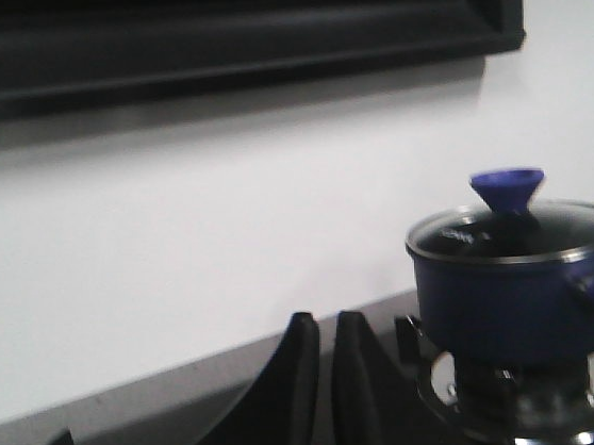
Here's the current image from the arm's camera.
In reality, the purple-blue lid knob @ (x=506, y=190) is 4 centimeters wide.
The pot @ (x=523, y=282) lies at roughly 35 centimeters from the camera.
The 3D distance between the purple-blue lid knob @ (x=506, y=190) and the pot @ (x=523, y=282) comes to 8 centimeters.
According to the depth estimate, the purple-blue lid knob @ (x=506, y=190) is 40 centimeters from the camera.
